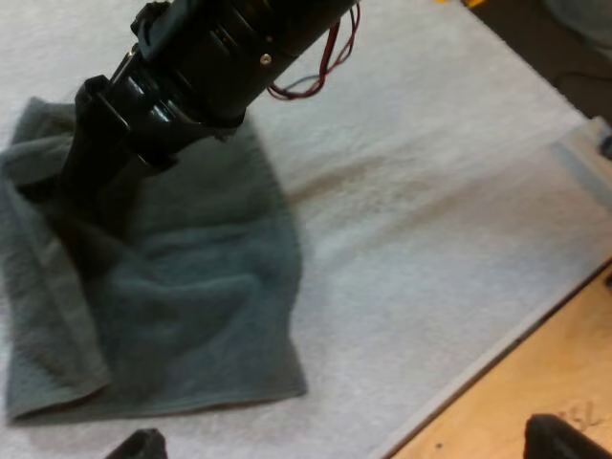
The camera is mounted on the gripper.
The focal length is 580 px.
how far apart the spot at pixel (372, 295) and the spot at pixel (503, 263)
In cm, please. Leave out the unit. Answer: 12.9
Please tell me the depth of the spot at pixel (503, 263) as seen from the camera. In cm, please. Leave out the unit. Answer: 50.2
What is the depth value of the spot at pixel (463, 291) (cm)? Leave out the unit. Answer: 47.6
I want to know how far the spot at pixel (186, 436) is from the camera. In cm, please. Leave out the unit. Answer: 36.6
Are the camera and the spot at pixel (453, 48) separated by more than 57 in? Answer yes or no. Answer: no
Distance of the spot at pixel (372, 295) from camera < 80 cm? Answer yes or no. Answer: yes
